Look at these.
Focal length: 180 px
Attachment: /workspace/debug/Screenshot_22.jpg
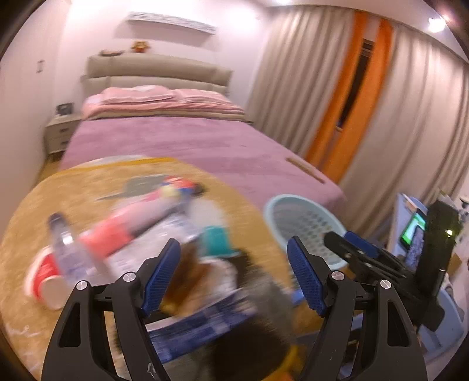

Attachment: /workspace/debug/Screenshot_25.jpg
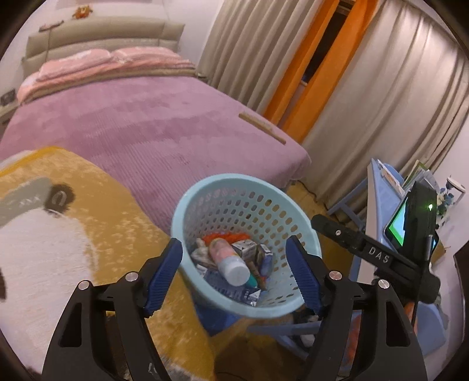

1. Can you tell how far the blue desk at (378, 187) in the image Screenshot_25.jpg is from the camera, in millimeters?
685
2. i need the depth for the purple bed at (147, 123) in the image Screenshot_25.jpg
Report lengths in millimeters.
670
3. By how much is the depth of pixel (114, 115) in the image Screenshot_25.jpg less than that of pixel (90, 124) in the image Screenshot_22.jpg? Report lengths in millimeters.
328
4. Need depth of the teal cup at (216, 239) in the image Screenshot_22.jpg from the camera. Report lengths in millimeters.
268
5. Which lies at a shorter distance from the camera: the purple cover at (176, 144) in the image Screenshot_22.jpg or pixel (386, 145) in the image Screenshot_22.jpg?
purple cover at (176, 144) in the image Screenshot_22.jpg
